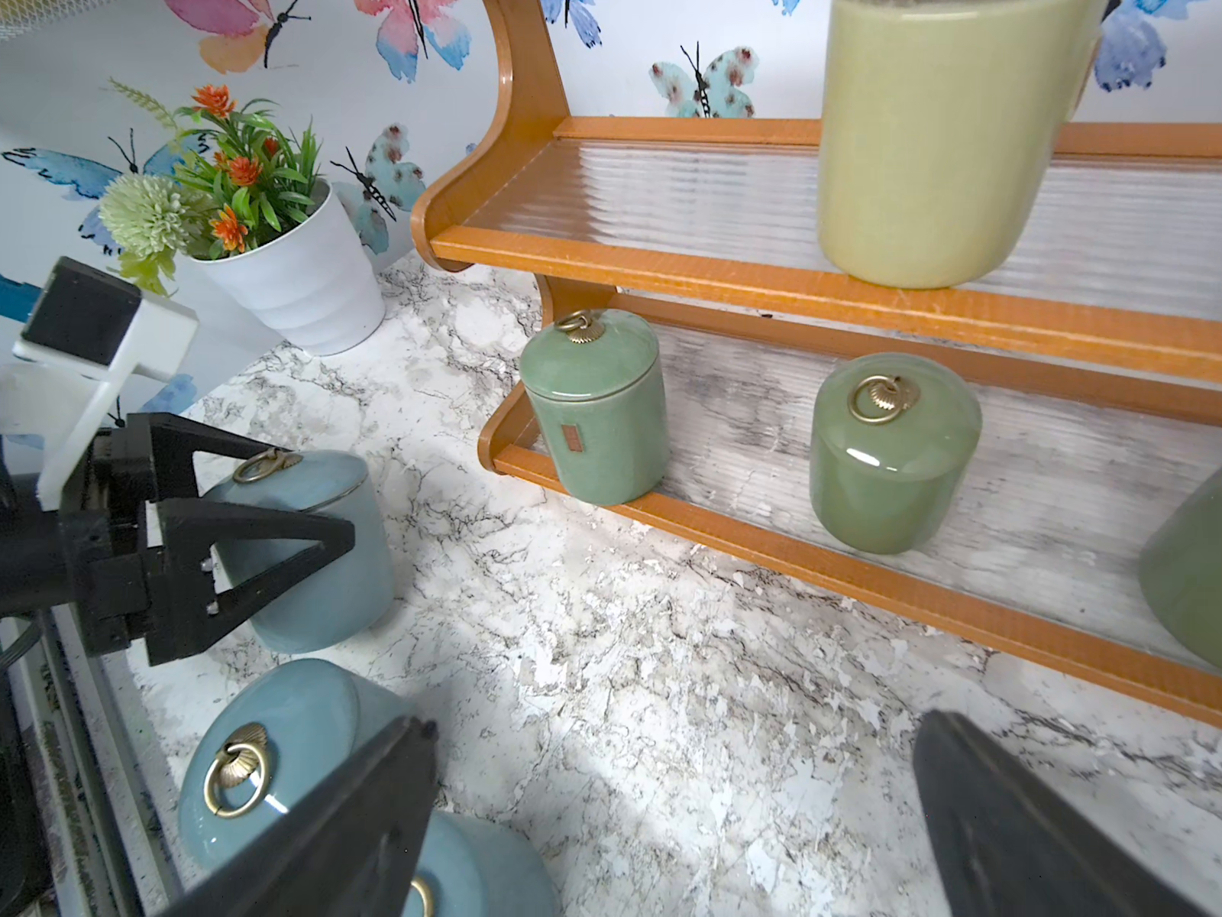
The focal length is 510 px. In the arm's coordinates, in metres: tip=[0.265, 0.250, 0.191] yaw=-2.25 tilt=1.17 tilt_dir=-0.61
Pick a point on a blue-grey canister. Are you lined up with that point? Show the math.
Blue-grey canister: at (310, 711)
Spot straight below the gripper: (727, 850)
Error right in the picture ≈ -0.168 m
Error up in the picture ≈ 0.038 m
Picture right, in the arm's axes = (cos(yaw), sin(yaw)) = (cos(-2.25), sin(-2.25)) = (-0.628, -0.778)
Picture up, in the arm's axes = (-sin(yaw), cos(yaw)) = (0.778, -0.628)
Move = error right * picture right + error up * picture up = -0.168 * (-0.628, -0.778) + 0.038 * (0.778, -0.628) = (0.135, 0.107) m
Goal = tip + move = (0.265, 0.250) + (0.135, 0.107) = (0.400, 0.357) m
Distance to move = sqrt(0.135^2 + 0.107^2) = 0.172 m
Lined up (within 0.02 m)? 0.172 >= 0.02, so no
